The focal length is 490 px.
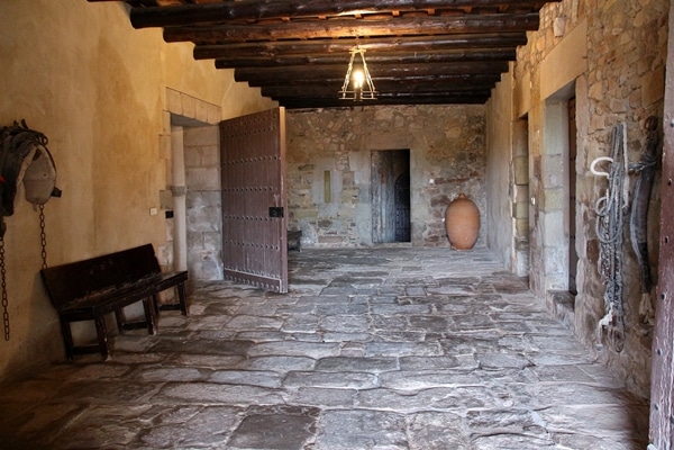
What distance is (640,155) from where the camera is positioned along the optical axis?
8.34ft

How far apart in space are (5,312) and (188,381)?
113cm

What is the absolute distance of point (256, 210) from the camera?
17.6 ft

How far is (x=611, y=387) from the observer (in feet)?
8.54

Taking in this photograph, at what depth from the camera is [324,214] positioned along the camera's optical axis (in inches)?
366

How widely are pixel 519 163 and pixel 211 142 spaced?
3.75m

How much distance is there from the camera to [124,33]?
405 cm

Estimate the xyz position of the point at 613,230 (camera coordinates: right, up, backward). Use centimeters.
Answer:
(152, -3, -270)

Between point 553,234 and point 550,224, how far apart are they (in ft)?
0.30

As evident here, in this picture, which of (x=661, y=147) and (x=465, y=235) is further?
(x=465, y=235)

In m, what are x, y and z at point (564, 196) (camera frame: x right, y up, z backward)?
(2.01, 0.25, -4.35)

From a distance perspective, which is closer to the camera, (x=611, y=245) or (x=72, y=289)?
(x=611, y=245)

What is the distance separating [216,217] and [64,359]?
114 inches

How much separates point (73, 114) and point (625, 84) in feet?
11.4

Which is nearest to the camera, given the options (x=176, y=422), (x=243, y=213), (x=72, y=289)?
(x=176, y=422)

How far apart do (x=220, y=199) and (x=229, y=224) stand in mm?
348

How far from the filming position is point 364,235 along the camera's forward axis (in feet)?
30.4

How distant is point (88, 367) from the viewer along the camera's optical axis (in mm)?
3078

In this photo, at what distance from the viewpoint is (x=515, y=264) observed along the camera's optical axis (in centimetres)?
598

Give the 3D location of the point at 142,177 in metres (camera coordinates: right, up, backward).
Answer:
(-1.71, 0.42, -4.32)

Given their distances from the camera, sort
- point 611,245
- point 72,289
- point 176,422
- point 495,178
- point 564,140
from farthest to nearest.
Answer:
point 495,178
point 564,140
point 72,289
point 611,245
point 176,422

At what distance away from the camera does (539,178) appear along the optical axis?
4.57 metres

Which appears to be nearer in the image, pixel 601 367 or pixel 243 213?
pixel 601 367
